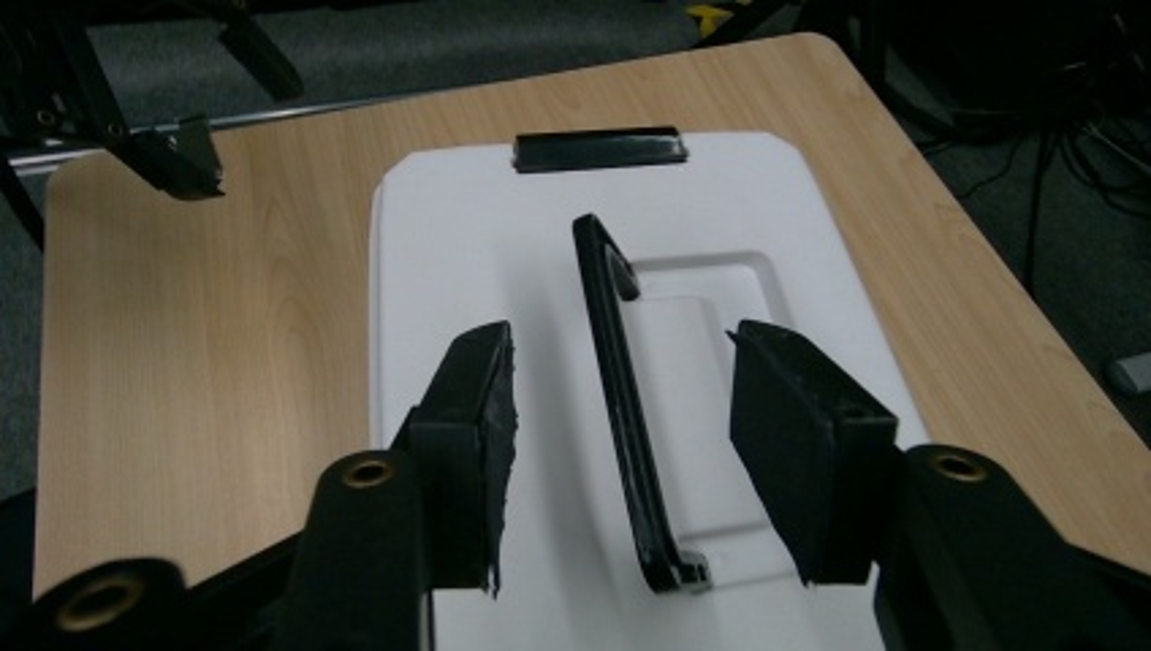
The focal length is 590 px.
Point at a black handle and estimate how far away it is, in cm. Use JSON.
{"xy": [674, 565], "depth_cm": 13.8}
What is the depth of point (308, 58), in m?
1.32
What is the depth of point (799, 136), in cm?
45.9
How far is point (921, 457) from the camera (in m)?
0.07
